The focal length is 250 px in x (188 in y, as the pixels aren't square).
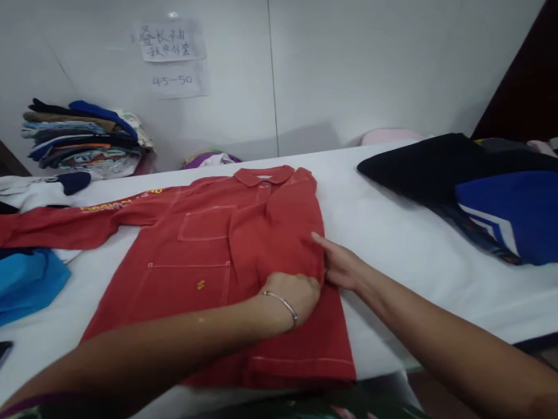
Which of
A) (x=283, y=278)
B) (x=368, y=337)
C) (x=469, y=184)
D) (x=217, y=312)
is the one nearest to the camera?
(x=217, y=312)

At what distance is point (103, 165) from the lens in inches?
40.84

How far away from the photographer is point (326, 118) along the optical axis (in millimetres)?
1550

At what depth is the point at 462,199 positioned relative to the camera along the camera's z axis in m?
0.59

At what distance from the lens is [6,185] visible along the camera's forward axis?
567 millimetres

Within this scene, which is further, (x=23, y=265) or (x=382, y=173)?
(x=382, y=173)

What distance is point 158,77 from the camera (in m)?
1.10

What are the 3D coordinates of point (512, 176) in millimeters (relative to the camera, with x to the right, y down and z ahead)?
(481, -95, 580)

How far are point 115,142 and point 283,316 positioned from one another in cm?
116.6

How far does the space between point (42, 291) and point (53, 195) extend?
333 mm

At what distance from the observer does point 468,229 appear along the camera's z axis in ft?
1.98

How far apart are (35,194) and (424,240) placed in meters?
0.95

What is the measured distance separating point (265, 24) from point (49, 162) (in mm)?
1335

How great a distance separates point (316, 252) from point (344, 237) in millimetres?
132

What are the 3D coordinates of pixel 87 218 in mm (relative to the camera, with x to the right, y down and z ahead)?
(-483, 33, 576)

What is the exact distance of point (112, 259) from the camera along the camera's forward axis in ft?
1.78

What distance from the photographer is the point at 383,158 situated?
2.642 ft

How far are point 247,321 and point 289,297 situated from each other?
2.69 inches

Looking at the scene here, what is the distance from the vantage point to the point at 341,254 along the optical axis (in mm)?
442

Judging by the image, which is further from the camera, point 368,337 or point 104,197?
point 104,197

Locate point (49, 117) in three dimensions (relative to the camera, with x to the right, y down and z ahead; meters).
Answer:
(-0.988, -0.520, 0.902)

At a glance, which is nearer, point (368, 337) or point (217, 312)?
point (217, 312)

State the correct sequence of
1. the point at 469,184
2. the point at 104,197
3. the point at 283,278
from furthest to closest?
the point at 104,197
the point at 469,184
the point at 283,278
